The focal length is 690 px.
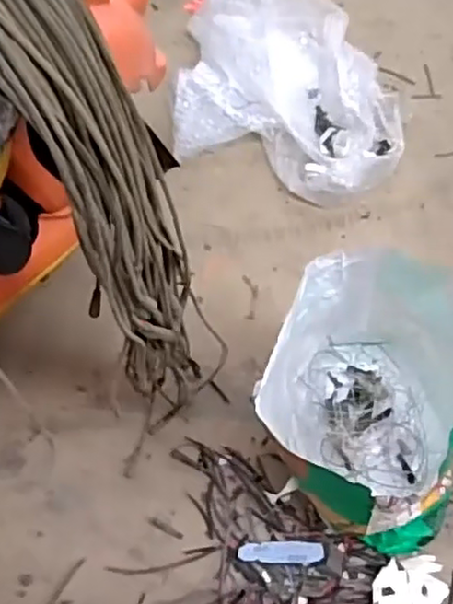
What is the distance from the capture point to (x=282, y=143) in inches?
40.26

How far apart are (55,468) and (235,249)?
1.195ft

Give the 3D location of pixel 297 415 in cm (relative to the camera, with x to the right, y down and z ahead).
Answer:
(7.8, 12.4, 73.9)

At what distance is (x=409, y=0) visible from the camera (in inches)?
47.84

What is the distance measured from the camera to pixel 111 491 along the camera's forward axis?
0.779 m

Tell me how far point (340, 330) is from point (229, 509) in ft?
0.812

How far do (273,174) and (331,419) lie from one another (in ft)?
1.283

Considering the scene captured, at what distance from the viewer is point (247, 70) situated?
1060 millimetres

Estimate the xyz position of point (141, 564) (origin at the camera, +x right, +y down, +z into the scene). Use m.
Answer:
(-0.093, 0.290, 0.751)

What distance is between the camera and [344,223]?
0.970 meters

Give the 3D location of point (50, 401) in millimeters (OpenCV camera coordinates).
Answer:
(-207, 120, 831)

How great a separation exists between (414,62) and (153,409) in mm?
718

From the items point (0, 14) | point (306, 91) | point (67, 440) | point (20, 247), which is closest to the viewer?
point (0, 14)

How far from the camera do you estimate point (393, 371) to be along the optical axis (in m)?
0.834

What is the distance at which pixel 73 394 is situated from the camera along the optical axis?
839 mm

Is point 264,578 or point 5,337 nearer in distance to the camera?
point 264,578

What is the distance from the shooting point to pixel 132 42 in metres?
0.746

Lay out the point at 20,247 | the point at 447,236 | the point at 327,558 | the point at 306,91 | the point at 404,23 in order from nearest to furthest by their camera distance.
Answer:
1. the point at 20,247
2. the point at 327,558
3. the point at 447,236
4. the point at 306,91
5. the point at 404,23

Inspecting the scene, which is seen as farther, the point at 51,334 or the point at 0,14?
the point at 51,334

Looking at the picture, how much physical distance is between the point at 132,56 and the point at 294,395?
15.56 inches

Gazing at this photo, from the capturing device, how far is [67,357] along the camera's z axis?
842mm

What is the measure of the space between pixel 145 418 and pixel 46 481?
12.9cm

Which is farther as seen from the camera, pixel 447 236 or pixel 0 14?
pixel 447 236
